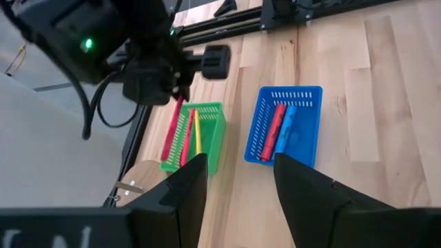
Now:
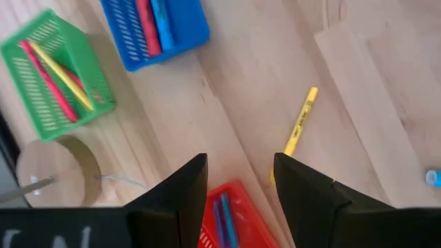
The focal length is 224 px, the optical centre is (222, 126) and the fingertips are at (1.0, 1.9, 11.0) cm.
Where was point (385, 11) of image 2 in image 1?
out of view
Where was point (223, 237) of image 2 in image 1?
out of view
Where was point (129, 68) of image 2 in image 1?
[245, 157]
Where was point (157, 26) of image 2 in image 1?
[276, 143]
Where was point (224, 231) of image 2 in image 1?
out of view
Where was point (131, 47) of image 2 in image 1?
[254, 146]
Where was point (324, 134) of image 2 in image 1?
out of view
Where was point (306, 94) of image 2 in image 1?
out of view
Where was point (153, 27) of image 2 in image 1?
[273, 142]
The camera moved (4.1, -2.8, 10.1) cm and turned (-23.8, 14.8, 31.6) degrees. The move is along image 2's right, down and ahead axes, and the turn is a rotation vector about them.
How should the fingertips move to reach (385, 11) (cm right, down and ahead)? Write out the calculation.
Match in image 1: out of view, so can't triangulate
Depth by eye: about 24.7 cm
Right of the camera: about 18.3 cm
Down from the camera: about -12.9 cm
Offset = (right, down, depth) - fingertips = (18.3, -12.9, 24.7) - (1.0, 1.9, 11.0) = (17.3, -14.8, 13.7) cm
Between the fingers? no
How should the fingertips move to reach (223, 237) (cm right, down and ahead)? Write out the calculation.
Match in image 1: out of view, so can't triangulate
Depth by eye: about 32.3 cm
Right of the camera = (x - centre x) * depth / focal length = (223 - 222) * 32.3 / 224 = 0.1 cm
Down from the camera = (y - centre y) * depth / focal length = (237 - 126) * 32.3 / 224 = 16.0 cm
Offset = (right, down, depth) - fingertips = (0.1, 16.0, 32.3) - (1.0, 1.9, 11.0) = (-0.9, 14.1, 21.3) cm
Between the fingers? no
